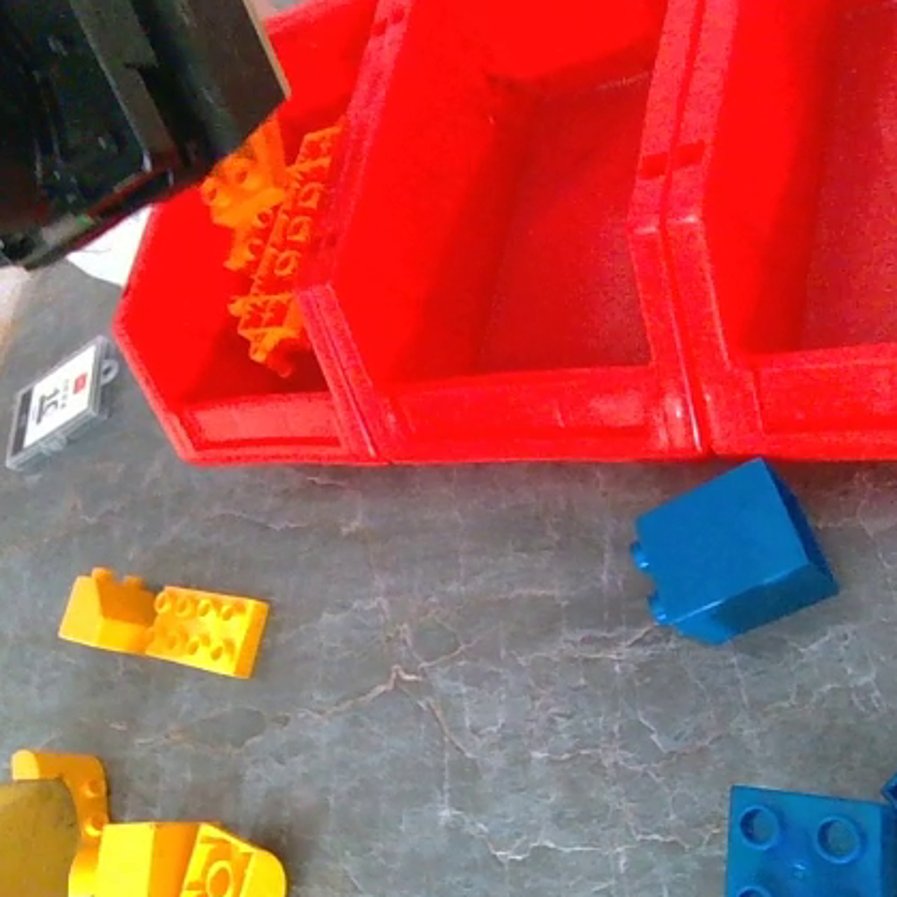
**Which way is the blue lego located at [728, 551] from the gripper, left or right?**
right

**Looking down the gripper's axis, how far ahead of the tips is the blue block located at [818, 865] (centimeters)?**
5.3

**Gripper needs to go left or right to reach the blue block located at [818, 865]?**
right

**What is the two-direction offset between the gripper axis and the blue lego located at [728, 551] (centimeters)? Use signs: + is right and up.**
5.8, -3.0

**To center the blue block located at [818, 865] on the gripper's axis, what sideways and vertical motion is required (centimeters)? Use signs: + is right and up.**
6.6, -6.9

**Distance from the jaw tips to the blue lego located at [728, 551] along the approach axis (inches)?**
4.6

